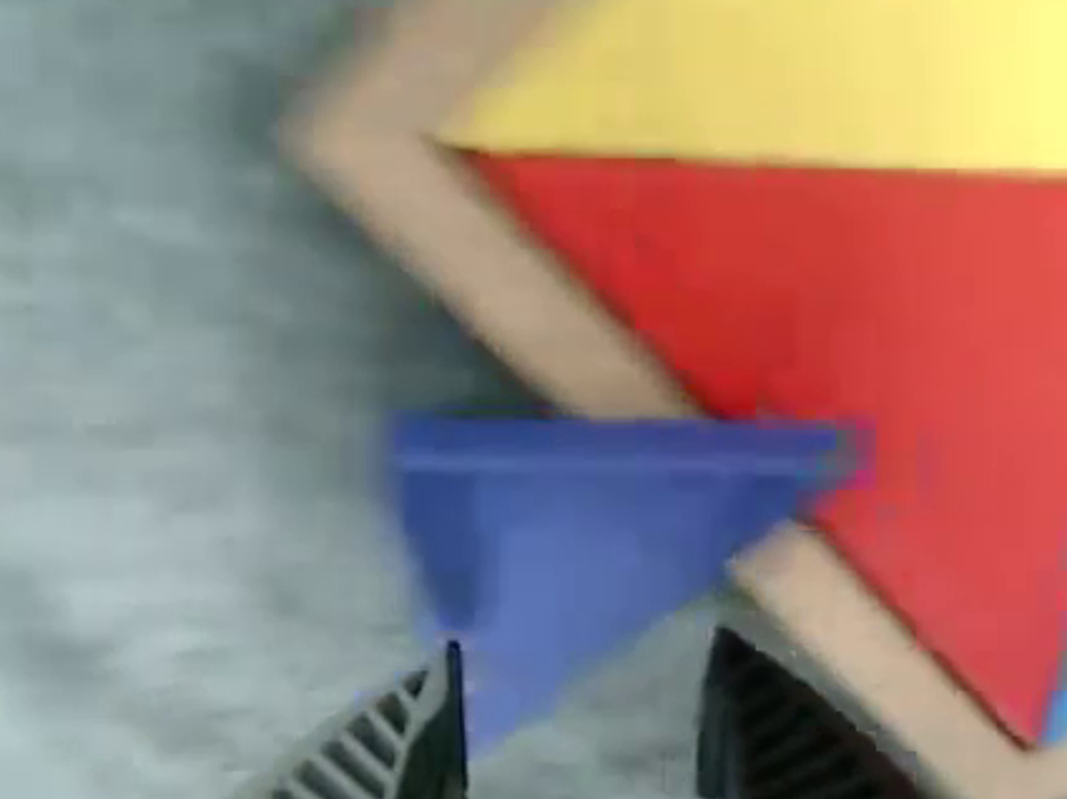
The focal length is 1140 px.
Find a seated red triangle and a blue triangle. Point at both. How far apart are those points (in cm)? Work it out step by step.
Seated red triangle: pixel (965, 315), depth ≈ 10.9 cm
Blue triangle: pixel (558, 536), depth ≈ 12.1 cm
Offset across the image ≈ 4.4 cm
Depth offset = 12.1 - 10.9 = 1.2 cm
Total distance = √(offset across the image² + depth offset²) = √(4.4² + 1.2²) = 4.6 cm
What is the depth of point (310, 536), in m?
0.13
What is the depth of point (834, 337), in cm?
11.0
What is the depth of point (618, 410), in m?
0.11
